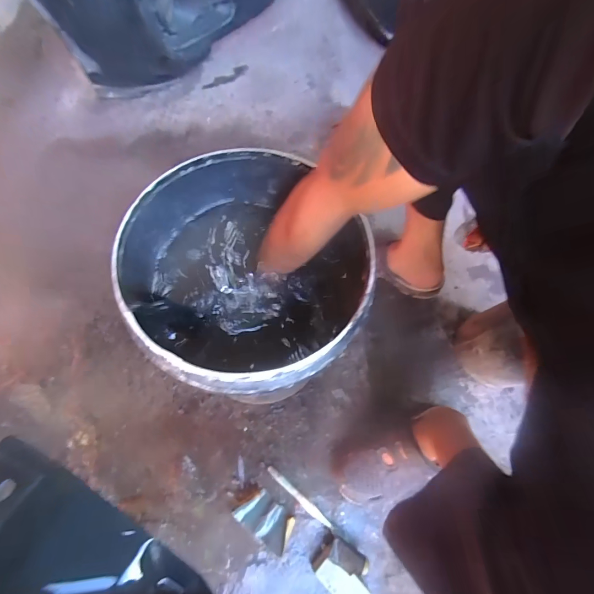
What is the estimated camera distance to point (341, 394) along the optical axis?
0.673 meters

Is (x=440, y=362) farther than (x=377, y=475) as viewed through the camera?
Yes

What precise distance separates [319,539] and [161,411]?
0.381m

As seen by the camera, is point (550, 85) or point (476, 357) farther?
point (476, 357)

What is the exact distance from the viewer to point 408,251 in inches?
25.46

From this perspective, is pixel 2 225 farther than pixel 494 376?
Yes

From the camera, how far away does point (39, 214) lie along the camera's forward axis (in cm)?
74.7

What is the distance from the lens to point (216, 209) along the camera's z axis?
51.0 centimetres

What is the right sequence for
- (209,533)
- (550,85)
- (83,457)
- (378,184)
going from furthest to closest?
(83,457) > (209,533) > (378,184) > (550,85)

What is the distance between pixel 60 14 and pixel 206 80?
0.378 meters

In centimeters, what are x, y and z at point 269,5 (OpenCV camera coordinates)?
(-8.9, -90.9, 109.4)

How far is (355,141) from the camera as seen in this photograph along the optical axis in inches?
10.74

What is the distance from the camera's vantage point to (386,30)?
3.414 feet

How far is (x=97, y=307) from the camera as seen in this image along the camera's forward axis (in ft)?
2.447

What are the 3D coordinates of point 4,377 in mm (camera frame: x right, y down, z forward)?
(-631, 175, 666)

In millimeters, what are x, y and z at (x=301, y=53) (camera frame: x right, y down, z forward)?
(10, -747, 1071)

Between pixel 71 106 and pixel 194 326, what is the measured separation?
98.0cm

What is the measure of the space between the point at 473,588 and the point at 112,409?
640mm

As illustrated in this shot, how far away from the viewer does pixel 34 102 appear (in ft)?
3.582

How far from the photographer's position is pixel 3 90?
1049 mm

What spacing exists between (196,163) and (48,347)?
56.8cm

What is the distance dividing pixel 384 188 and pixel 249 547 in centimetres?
61.6

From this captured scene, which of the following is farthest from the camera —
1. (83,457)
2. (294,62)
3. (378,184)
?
(294,62)
